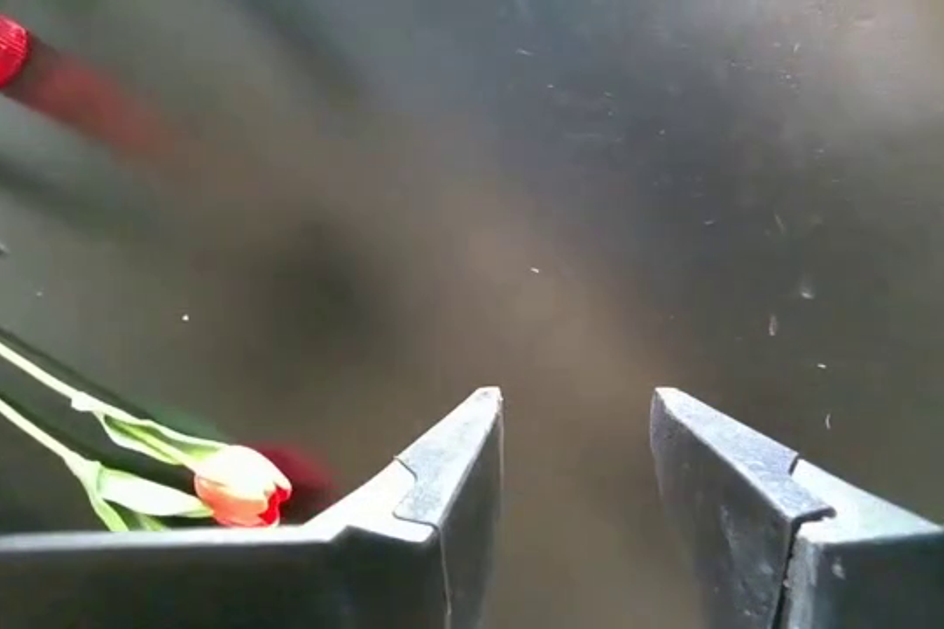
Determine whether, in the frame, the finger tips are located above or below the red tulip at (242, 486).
Above.
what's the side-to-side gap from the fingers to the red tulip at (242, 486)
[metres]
Left 0.146m.
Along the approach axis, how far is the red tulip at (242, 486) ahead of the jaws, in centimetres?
11.9cm.
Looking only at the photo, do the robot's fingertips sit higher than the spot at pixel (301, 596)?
Yes.
